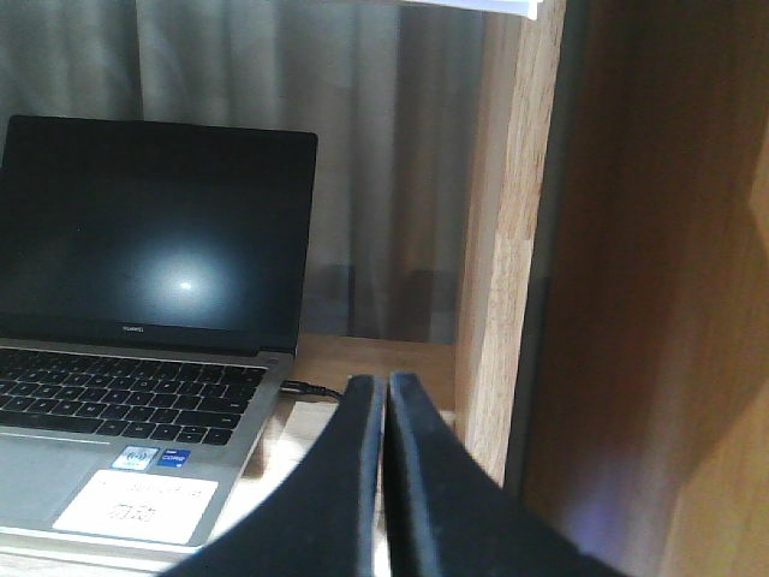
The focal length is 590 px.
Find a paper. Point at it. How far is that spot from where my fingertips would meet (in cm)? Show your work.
Where the fingertips would meet: pixel (386, 418), depth: about 12.0 cm
Paper: pixel (135, 505), depth: about 35.4 cm
Ahead = object depth - fingertip depth = 35.4 - 12.0 = 23.4 cm
Right of the fingertips: about -14.8 cm
Down from the fingertips: about 10.9 cm
Distance = sqrt(ahead^2 + right^2 + down^2) = sqrt(23.4^2 + (-14.8)^2 + 10.9^2) = 29.8 cm
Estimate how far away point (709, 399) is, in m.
0.375
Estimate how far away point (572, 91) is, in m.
0.632
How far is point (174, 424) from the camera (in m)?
0.429
